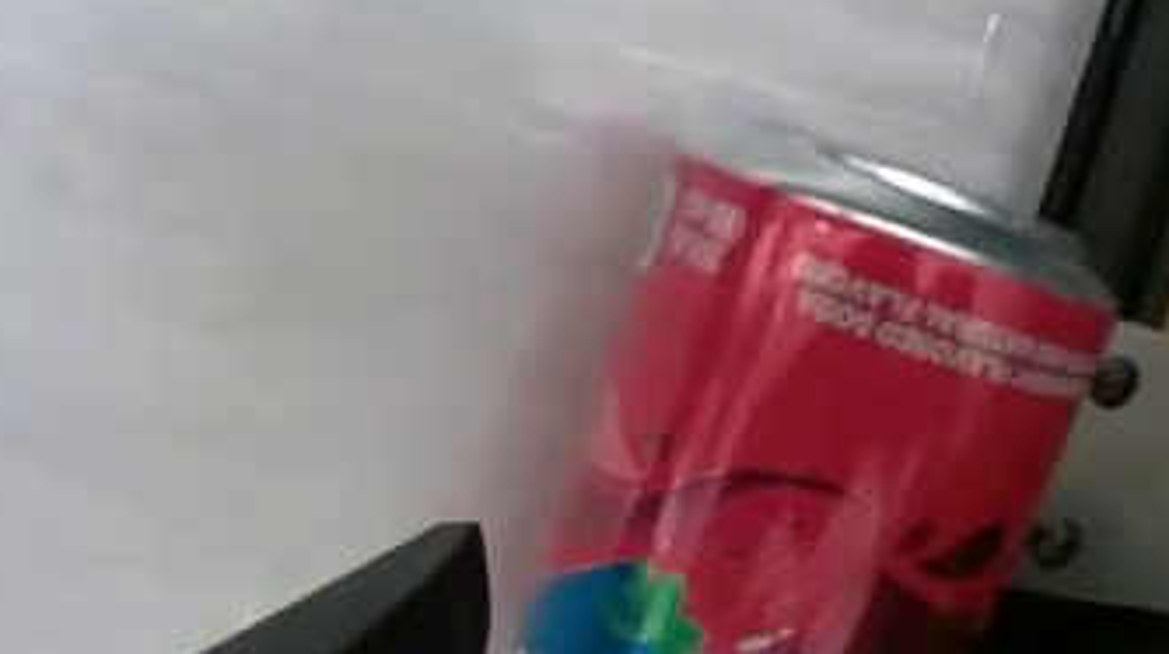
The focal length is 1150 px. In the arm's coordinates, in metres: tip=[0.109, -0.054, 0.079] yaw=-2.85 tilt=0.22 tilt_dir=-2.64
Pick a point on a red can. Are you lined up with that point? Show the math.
Red can: pixel (796, 568)
Going straight down, the gripper lands at: (802, 493)
Error right in the picture ≈ -0.001 m
Error up in the picture ≈ -0.009 m
Picture right, in the arm's axes = (cos(yaw), sin(yaw)) = (cos(-2.85), sin(-2.85)) = (-0.958, -0.287)
Picture up, in the arm's axes = (-sin(yaw), cos(yaw)) = (0.287, -0.958)
Move = error right · picture right + error up · picture up = -0.001 · (-0.958, -0.287) + (-0.009) · (0.287, -0.958) = (-0.002, 0.009) m
Goal = tip + move = (0.109, -0.054) + (-0.002, 0.009) = (0.107, -0.045) m
Length of the move = √((-0.002)² + 0.009²) = 0.009 m
Lined up (within 0.02 m)? 0.009 < 0.02, so yes
